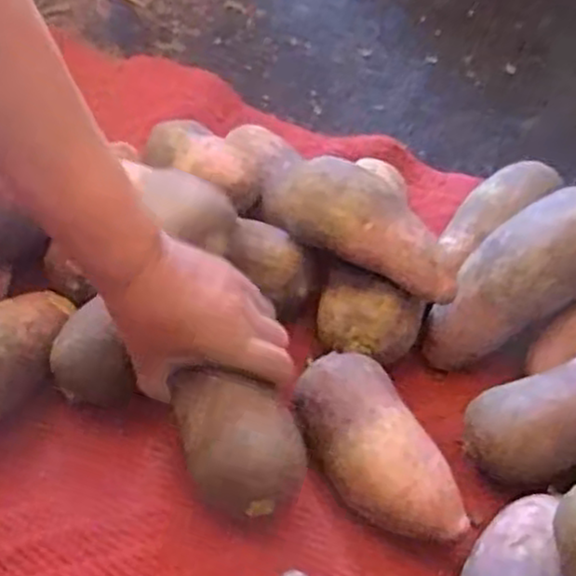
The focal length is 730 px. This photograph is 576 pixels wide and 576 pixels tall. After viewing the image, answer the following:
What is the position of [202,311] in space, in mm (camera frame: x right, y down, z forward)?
(-53, 15, 445)

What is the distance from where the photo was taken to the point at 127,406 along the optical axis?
0.511 meters

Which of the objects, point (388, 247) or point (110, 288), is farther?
point (388, 247)

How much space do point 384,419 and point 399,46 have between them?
0.559 metres

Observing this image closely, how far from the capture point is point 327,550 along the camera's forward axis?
47.3 centimetres

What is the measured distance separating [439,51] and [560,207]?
410mm

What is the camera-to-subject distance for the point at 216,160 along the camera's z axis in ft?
1.958

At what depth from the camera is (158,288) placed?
1.418 feet

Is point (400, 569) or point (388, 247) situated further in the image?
point (388, 247)

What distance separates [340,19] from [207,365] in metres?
0.606

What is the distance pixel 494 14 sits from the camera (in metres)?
0.968

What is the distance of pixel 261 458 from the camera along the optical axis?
44.1cm

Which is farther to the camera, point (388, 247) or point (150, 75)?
point (150, 75)

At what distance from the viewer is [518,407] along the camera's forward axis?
0.490 meters

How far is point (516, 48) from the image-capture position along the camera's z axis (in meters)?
0.916

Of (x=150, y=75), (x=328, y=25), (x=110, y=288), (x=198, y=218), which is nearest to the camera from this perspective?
(x=110, y=288)

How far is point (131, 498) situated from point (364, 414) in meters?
0.167

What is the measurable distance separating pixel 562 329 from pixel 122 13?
0.623m

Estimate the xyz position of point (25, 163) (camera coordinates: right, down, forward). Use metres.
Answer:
(-0.136, -0.063, 0.376)

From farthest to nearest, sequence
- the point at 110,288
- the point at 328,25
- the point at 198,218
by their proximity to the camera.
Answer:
1. the point at 328,25
2. the point at 198,218
3. the point at 110,288

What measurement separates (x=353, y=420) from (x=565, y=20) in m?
0.707

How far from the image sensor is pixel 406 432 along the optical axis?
47.3 cm

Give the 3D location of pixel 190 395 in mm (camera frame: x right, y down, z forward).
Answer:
(-62, 68, 451)
